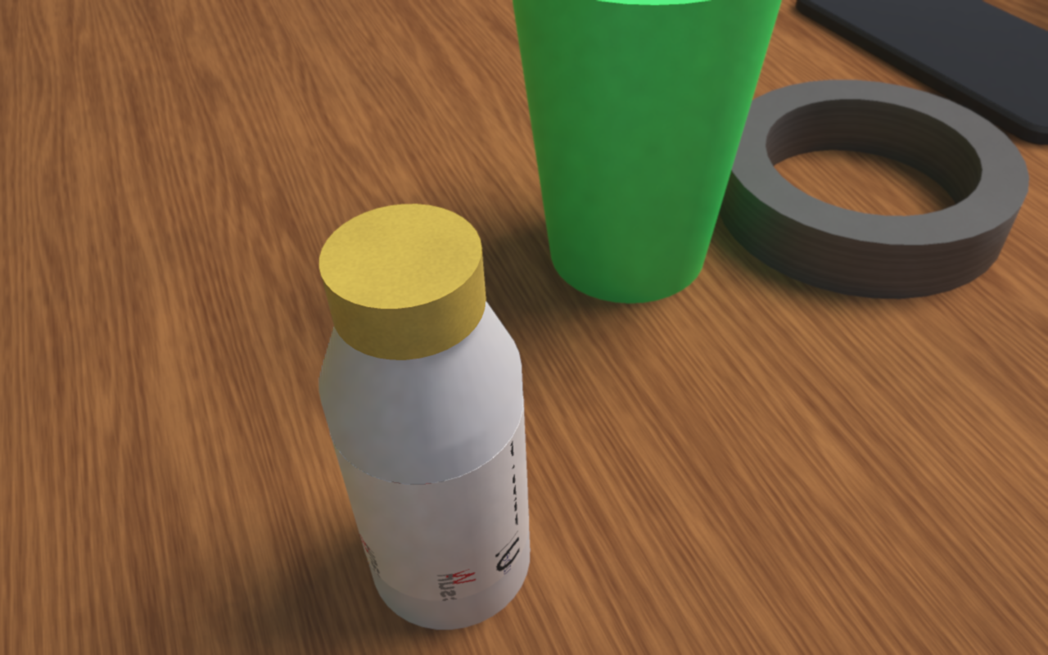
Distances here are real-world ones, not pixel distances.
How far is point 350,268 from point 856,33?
0.35 meters

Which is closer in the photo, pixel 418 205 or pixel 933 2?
pixel 418 205

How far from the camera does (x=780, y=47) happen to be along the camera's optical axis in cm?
43.2

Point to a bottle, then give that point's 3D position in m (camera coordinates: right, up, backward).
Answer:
(426,414), at (-0.019, -0.017, -0.167)

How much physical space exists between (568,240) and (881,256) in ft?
0.34

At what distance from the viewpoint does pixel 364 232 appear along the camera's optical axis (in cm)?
16.7

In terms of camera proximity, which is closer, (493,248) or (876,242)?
(876,242)

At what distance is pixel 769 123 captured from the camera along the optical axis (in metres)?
0.34

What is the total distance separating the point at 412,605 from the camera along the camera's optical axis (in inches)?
8.50

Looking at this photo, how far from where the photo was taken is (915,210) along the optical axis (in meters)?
0.34

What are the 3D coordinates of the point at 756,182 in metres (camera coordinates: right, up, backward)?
(0.082, 0.052, -0.312)

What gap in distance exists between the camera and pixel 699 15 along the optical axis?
0.724 feet

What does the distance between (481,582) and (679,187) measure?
0.13 metres

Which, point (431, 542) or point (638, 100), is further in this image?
point (638, 100)

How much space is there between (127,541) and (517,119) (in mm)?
237

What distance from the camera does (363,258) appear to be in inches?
6.37

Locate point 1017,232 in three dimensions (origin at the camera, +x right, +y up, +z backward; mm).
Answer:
(183, 35, -326)

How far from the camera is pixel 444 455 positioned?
17.3 centimetres
